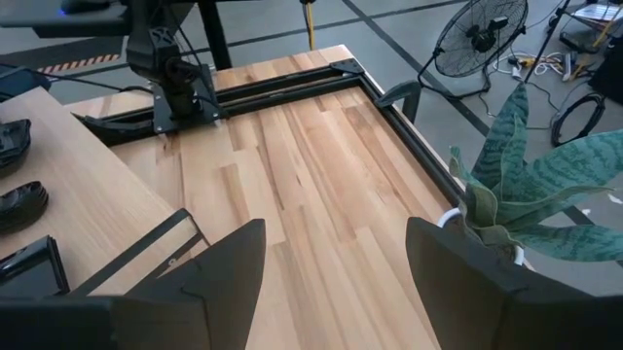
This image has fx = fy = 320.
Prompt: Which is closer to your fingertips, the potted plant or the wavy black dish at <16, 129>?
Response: potted plant

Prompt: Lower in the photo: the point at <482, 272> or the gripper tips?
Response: the point at <482, 272>

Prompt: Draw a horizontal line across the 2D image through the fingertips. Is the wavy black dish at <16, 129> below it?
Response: no

